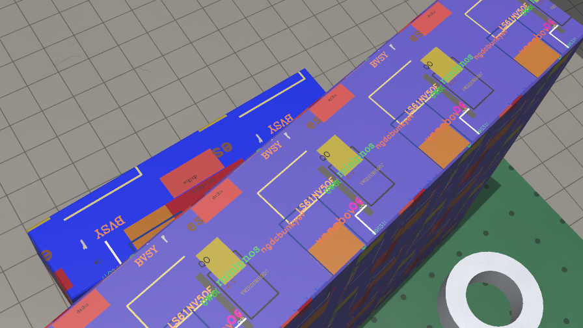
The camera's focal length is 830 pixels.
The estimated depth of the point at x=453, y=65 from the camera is 307 mm.
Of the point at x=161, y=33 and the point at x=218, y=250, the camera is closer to the point at x=218, y=250.
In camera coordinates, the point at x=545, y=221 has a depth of 501 mm.
